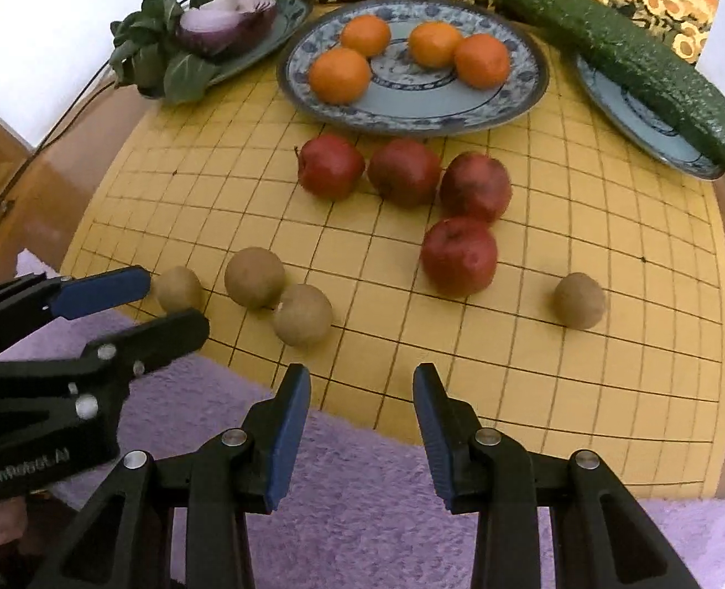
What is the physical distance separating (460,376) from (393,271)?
54mm

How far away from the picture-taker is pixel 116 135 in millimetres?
231

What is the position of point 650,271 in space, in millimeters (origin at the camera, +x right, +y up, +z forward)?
(149, 11, 129)

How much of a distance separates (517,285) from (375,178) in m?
0.079

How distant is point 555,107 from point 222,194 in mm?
213

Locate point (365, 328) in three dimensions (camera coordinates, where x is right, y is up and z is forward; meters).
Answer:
(0.001, -0.014, 0.143)

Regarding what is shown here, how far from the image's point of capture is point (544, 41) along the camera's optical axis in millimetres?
189

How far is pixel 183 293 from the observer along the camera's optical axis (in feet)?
0.469

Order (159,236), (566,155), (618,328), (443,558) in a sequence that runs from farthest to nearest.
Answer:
(159,236) > (566,155) > (618,328) > (443,558)

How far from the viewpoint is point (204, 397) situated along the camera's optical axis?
0.137 m

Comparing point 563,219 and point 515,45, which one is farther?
point 515,45

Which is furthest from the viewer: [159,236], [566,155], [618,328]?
[159,236]

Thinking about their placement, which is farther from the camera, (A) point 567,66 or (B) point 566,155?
(A) point 567,66

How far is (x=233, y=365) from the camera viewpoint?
146mm

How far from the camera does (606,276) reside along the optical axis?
13.3cm

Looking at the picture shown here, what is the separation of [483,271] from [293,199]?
10.2 centimetres

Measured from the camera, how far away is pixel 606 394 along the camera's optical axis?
0.387 feet

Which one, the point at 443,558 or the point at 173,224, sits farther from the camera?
the point at 173,224

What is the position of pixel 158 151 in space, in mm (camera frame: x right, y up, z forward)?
(-151, 104, 203)

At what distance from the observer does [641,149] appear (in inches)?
5.91

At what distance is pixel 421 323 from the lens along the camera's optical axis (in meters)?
0.140

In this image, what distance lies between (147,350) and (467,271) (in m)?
0.120

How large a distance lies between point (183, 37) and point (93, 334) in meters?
0.215
